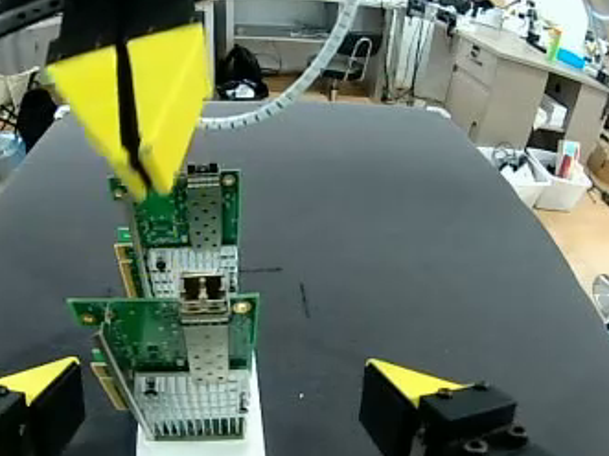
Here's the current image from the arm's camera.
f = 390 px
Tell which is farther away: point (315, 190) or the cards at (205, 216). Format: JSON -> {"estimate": "point (315, 190)"}
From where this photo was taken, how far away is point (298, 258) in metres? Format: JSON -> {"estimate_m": 0.355}
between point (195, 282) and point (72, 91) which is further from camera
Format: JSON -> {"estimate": "point (195, 282)"}
